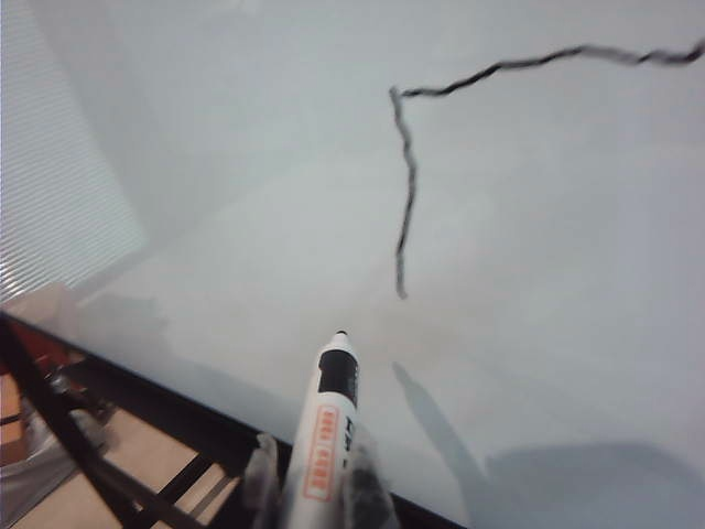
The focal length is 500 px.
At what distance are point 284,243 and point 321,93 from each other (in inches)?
3.38

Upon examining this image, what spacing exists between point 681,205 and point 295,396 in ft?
0.849

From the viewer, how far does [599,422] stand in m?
0.195

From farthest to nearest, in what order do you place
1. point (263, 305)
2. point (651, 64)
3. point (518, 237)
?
point (263, 305) > point (518, 237) > point (651, 64)

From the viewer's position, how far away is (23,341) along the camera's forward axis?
829 millimetres

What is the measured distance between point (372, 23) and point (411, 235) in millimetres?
78

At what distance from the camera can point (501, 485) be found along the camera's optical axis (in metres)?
0.253

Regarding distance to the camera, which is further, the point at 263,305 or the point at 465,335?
the point at 263,305

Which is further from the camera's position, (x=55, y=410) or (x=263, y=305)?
(x=55, y=410)

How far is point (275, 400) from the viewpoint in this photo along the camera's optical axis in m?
0.355

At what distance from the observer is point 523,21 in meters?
0.138

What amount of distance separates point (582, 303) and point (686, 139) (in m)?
0.063

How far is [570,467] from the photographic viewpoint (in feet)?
0.713

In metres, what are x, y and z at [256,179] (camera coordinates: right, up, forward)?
(-0.049, 0.040, 0.240)

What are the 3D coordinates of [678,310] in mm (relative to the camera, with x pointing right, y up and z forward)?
(97, -14, 154)

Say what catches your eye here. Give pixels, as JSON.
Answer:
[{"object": "pen", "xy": [327, 423]}]

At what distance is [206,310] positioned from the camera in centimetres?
34.4

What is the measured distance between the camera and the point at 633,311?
162 mm
